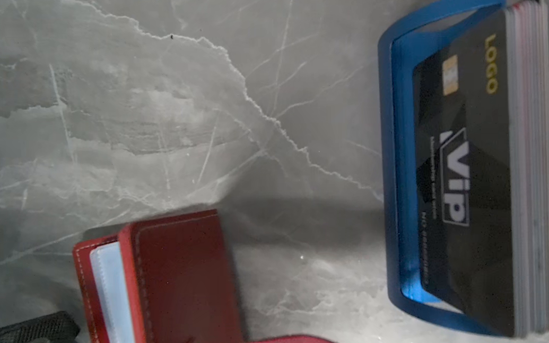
In this image, the depth of the small blue stand at (394, 150) is roughly 14.5 centimetres.
In this photo, of the credit cards at (471, 161) and pixel (324, 99), the more distant one is pixel (324, 99).
Comparing how far pixel (459, 250) and pixel (94, 330) are from the camera, the nearer is pixel (459, 250).
Along the camera's viewing axis, pixel (248, 173) is 18.2 centimetres out.
Seen from the camera, pixel (327, 200) lies at a depth of 16.8 centimetres.
